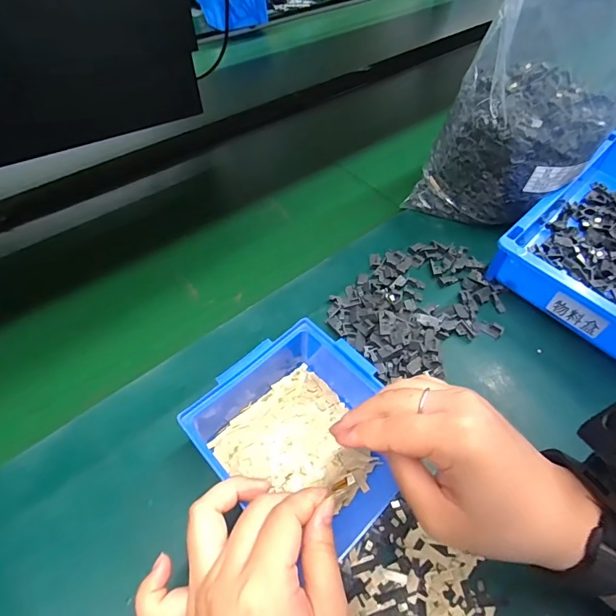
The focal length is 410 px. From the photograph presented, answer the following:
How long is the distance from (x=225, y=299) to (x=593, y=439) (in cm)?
34.1

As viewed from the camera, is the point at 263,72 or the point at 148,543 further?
the point at 263,72

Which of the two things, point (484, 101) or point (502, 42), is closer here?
point (502, 42)

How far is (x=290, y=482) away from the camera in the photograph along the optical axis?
324 mm

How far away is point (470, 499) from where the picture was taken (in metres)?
0.211

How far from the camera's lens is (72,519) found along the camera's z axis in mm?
318

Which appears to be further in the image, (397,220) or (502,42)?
(397,220)

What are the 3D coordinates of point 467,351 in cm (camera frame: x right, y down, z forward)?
(15.5, 4.1, 39.9)

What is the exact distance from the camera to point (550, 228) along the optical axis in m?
0.468

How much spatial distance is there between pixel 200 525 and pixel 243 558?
1.36 inches

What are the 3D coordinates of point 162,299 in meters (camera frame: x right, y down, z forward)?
(-0.153, -0.011, 0.452)

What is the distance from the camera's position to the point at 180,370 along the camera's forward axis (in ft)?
1.245

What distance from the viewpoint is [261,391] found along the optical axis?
367 mm

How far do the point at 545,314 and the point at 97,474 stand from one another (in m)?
0.425

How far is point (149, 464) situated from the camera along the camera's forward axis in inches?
13.37

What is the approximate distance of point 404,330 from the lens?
38.2 cm

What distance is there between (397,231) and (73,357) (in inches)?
14.53

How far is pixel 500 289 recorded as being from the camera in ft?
1.424

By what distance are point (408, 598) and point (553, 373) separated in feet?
0.768

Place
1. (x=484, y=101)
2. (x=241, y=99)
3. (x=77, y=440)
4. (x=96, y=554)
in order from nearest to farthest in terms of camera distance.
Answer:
(x=96, y=554), (x=77, y=440), (x=484, y=101), (x=241, y=99)

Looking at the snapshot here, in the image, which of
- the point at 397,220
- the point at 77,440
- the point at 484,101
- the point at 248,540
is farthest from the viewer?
the point at 397,220

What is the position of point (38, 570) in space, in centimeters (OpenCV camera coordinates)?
(-17.6, 17.0, 30.4)

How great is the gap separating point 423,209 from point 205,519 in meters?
0.410
